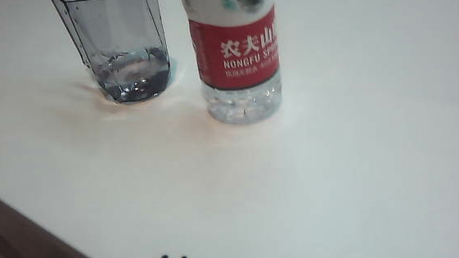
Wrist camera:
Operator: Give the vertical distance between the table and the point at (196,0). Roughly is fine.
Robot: Approx. 103 mm.
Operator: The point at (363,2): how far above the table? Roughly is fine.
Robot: Approx. 0 mm.
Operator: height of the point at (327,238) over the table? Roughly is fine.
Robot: Approx. 0 mm.
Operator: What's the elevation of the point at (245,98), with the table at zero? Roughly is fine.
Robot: Approx. 26 mm.
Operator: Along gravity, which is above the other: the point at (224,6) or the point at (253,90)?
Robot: The point at (224,6).
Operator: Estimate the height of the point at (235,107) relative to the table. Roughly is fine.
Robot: Approx. 19 mm.
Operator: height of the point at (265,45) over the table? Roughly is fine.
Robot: Approx. 63 mm.
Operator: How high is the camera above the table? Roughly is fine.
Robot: Approx. 192 mm.
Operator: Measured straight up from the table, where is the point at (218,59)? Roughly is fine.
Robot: Approx. 61 mm.
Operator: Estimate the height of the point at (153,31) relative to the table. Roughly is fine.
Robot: Approx. 58 mm.
